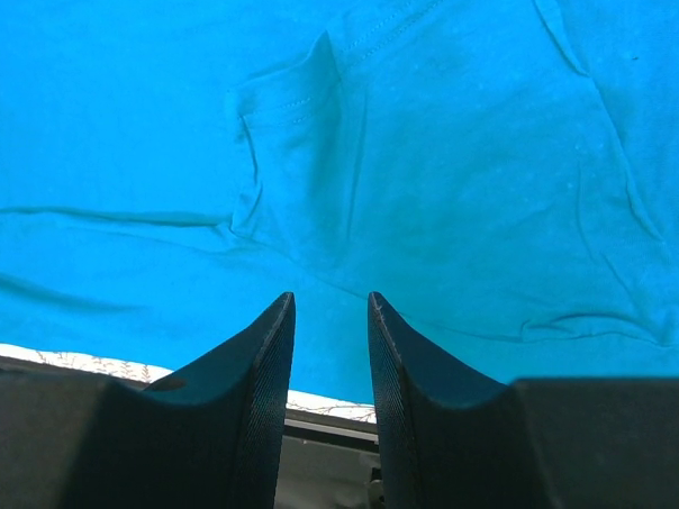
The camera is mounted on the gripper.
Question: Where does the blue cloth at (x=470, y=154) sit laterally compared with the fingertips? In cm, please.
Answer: Maybe 6.1 cm right.

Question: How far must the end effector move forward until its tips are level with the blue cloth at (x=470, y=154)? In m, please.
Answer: Looks like 0.073 m.

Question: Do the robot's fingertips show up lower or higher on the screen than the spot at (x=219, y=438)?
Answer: The robot's fingertips are higher in the picture.

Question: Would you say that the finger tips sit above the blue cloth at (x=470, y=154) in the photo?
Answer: No.

